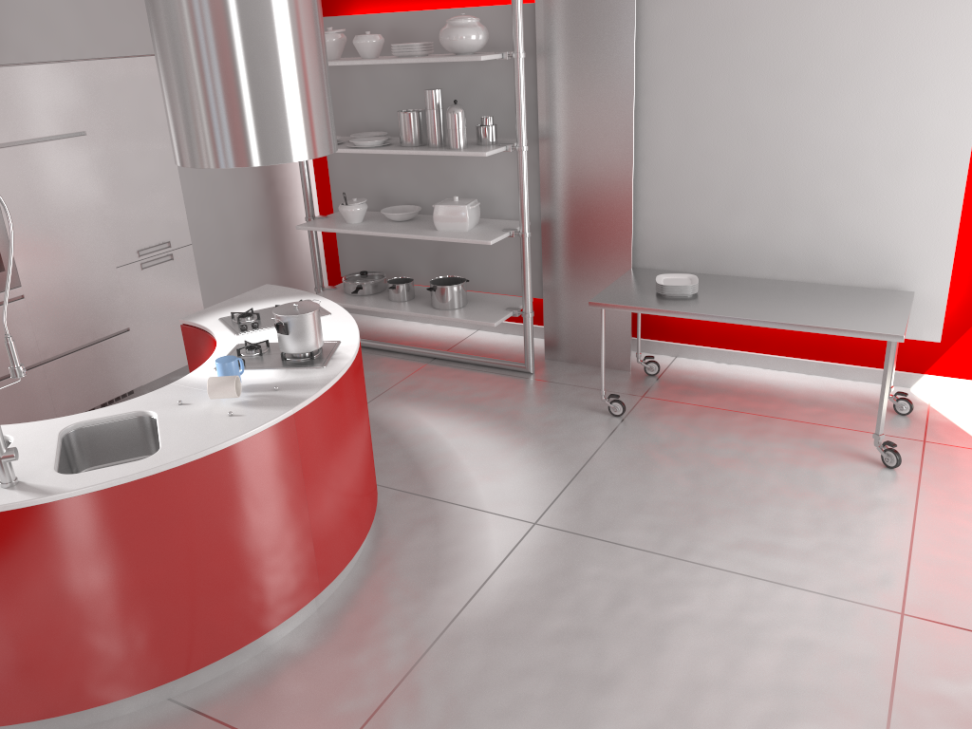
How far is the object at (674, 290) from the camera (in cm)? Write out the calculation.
Edges: (656, 290), (698, 290)
Real size: about 22.9 cm
Size in the image = 698 - 656 = 42 px
Focal length: about 840 px
Distance from the camera = focal length * real size / size in the image = 840 * 22.9 / 42 = 458.0 cm
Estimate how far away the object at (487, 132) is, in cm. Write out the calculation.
Edges: (486, 115), (486, 145)
Real size: about 17.8 cm
Size in the image = 145 - 115 = 30 px
Distance from the camera = focal length * real size / size in the image = 840 * 17.8 / 30 = 498.4 cm
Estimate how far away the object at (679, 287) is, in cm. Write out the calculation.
Edges: (656, 288), (697, 288)
Real size: about 22.2 cm
Size in the image = 697 - 656 = 41 px
Distance from the camera = focal length * real size / size in the image = 840 * 22.2 / 41 = 454.8 cm
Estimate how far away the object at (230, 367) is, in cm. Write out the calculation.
Edges: (215, 366), (244, 366)
Real size: about 10.8 cm
Size in the image = 244 - 215 = 29 px
Distance from the camera = focal length * real size / size in the image = 840 * 10.8 / 29 = 312.8 cm
